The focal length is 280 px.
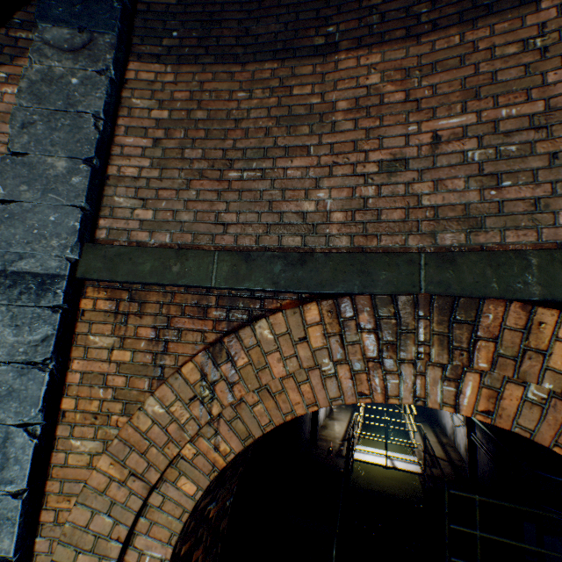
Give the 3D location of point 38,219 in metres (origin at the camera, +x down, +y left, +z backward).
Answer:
(-0.45, 1.78, -2.06)

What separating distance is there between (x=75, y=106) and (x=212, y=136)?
1062 mm

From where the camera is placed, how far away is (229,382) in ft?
6.13

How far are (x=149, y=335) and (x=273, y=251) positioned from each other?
113 centimetres

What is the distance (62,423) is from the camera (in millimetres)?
2033

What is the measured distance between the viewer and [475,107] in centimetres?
187

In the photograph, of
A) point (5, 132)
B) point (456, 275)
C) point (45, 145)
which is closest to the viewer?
point (456, 275)

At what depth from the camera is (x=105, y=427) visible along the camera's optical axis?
2.03 meters

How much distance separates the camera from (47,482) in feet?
6.47

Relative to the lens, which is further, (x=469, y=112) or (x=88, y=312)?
(x=88, y=312)

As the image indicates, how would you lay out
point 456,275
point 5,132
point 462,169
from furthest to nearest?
point 5,132
point 462,169
point 456,275

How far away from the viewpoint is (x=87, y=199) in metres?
2.13

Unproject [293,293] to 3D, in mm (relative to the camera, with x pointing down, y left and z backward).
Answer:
(92, -92, -2020)

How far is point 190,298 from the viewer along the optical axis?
214 cm

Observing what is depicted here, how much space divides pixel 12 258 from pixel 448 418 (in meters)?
13.1

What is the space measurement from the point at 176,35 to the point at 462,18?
7.70 ft

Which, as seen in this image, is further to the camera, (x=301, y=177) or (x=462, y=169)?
(x=301, y=177)

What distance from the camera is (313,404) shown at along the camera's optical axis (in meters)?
1.88

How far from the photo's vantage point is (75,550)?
177 centimetres

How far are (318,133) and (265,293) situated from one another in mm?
1316

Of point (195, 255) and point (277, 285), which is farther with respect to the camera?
point (195, 255)

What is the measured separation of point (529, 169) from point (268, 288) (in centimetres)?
176

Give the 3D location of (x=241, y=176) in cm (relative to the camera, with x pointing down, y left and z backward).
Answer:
(-84, 31, -226)
